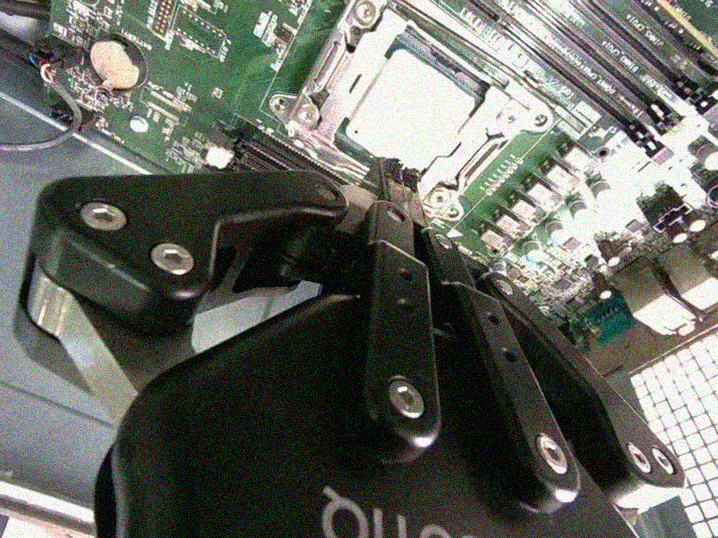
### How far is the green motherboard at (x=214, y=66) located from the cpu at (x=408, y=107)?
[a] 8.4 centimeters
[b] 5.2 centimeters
a

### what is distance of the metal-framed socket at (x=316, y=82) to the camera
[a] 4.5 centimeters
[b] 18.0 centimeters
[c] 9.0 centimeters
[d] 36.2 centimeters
b

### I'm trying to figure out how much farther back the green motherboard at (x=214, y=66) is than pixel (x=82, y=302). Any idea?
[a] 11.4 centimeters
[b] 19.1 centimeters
a

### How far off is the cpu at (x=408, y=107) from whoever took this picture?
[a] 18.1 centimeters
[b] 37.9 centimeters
a

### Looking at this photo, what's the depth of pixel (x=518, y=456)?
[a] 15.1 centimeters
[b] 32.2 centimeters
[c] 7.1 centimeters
c

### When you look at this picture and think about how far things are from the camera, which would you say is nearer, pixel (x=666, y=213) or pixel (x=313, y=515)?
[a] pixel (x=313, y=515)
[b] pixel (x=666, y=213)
a

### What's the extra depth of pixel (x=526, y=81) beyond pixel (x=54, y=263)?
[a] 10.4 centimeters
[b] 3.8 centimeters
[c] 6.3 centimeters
a

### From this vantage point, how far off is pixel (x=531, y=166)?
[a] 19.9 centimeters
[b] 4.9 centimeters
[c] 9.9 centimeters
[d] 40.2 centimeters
a

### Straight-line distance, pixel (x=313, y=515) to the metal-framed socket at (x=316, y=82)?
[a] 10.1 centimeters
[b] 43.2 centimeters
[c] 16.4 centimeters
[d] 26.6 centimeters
c

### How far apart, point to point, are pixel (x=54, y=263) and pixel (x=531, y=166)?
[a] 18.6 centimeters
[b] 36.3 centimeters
a

